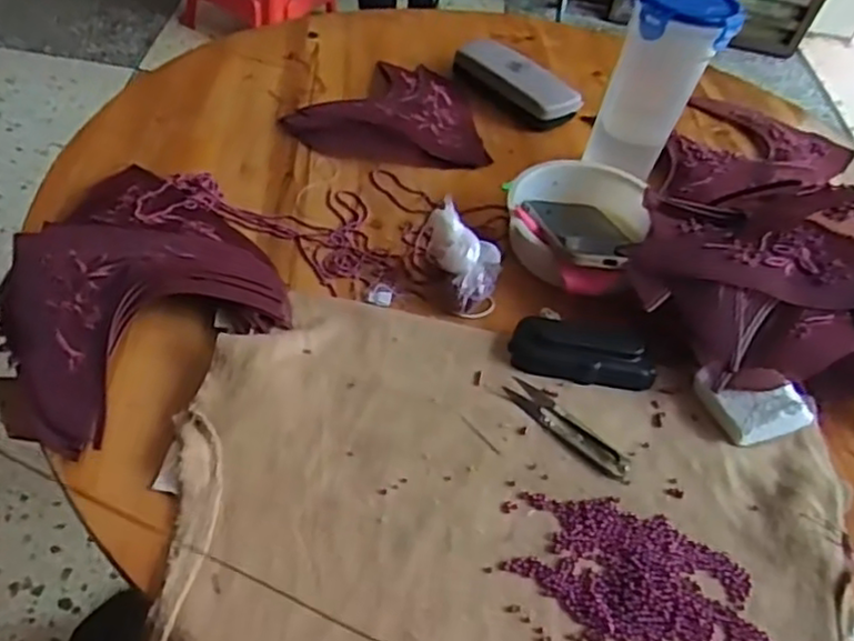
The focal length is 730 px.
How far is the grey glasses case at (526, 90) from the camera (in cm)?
84.2
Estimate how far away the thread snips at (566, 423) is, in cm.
52.6
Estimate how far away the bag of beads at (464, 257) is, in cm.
60.2
